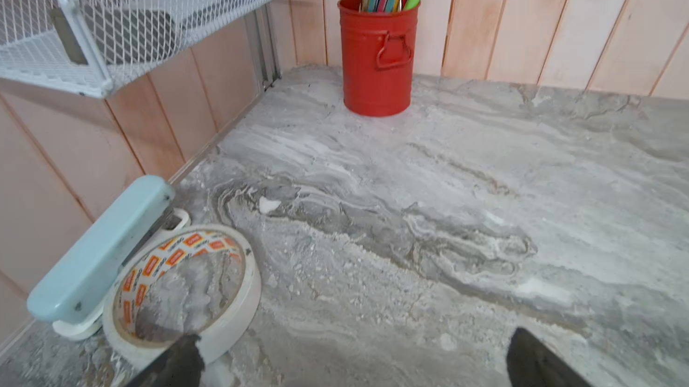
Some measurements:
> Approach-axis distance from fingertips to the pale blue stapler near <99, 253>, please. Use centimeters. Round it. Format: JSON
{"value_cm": 9}
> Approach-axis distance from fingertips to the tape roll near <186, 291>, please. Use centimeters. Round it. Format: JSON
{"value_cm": 10}
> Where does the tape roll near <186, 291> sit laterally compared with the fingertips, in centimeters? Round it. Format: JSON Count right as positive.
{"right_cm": -12}
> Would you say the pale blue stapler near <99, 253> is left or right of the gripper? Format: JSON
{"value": "left"}
